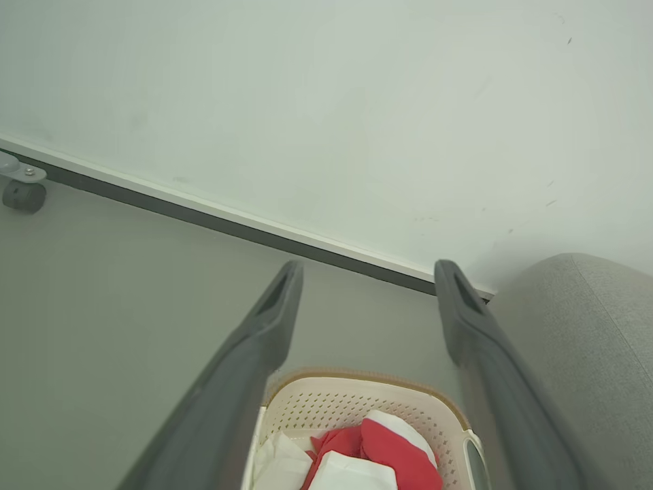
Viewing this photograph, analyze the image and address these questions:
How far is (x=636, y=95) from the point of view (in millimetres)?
492

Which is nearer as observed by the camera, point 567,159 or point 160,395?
point 160,395

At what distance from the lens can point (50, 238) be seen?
60.9 centimetres

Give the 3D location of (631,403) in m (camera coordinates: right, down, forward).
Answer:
(0.390, 0.204, 0.360)

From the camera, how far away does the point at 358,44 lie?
0.506 metres

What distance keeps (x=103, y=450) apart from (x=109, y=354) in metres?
0.137

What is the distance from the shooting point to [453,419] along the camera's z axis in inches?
17.51

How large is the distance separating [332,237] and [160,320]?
1.181 ft

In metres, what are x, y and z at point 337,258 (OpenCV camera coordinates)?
(0.028, 0.033, 0.766)

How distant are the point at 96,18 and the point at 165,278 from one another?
414 mm

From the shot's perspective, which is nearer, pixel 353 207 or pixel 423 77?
pixel 423 77

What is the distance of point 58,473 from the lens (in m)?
0.386

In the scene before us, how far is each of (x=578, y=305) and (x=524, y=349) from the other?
0.381ft

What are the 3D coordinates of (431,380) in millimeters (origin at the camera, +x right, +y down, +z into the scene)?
(214, 276, 644)

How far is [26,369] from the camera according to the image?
0.458 meters

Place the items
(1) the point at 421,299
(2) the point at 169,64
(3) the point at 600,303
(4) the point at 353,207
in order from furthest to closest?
(1) the point at 421,299 → (4) the point at 353,207 → (2) the point at 169,64 → (3) the point at 600,303

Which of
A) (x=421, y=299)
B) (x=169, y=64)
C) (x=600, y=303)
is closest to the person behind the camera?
(x=600, y=303)

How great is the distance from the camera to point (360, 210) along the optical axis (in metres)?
0.686

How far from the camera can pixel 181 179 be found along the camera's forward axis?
2.228ft

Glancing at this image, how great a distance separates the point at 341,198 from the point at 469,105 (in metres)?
0.286

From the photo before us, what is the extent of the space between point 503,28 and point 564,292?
0.428 m

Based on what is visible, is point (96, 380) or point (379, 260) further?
point (379, 260)

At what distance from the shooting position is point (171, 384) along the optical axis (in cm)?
50.3
